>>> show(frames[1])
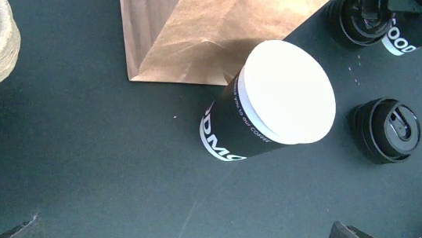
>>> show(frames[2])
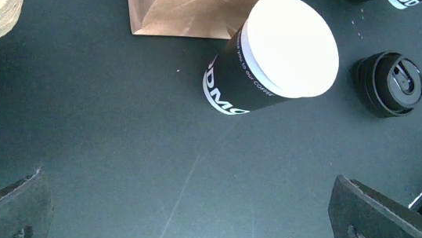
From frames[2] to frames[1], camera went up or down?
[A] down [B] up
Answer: [B] up
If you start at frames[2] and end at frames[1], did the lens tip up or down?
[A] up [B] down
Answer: [A] up
